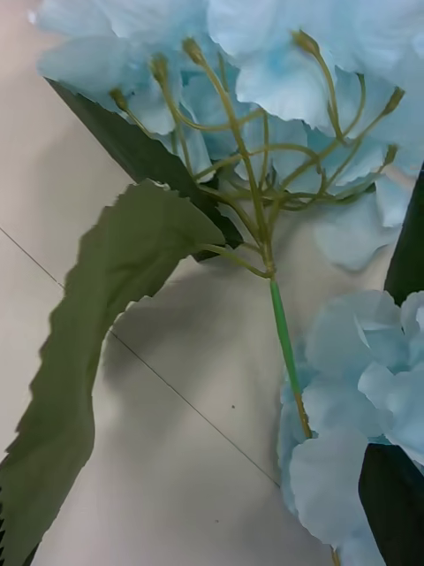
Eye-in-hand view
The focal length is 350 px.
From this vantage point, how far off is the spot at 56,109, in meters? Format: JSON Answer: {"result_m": 0.156}
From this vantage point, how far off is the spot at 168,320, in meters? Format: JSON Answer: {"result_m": 0.153}
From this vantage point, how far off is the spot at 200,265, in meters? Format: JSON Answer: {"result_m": 0.160}
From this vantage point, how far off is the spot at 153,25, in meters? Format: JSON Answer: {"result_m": 0.100}
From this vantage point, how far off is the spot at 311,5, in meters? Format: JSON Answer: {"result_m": 0.098}
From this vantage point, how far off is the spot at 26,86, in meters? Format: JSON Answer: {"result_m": 0.155}
